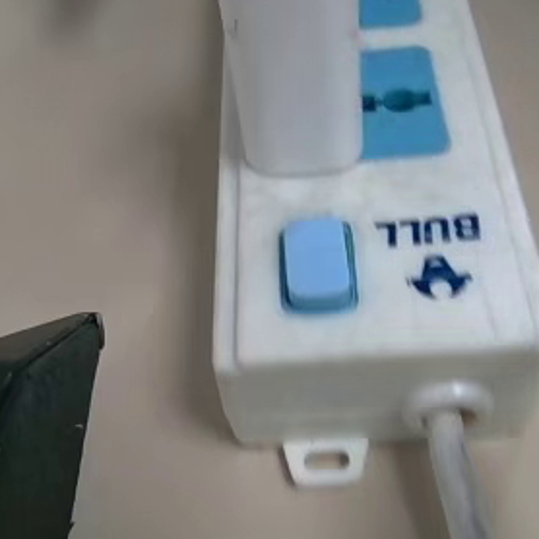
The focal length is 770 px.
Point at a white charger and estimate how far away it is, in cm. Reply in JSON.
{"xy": [287, 10], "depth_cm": 13.9}
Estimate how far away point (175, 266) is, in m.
0.20
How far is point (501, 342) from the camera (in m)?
0.14
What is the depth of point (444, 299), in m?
0.15
